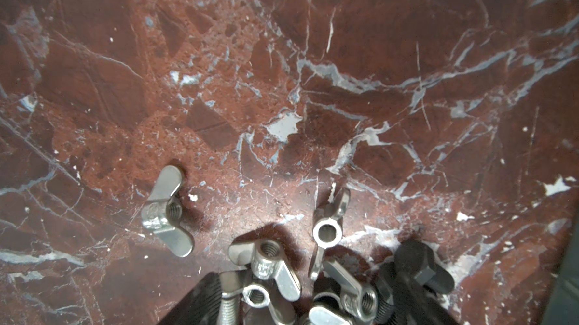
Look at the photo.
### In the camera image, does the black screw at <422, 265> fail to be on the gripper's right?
no

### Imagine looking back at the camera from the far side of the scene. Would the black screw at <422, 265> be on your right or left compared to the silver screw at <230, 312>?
left

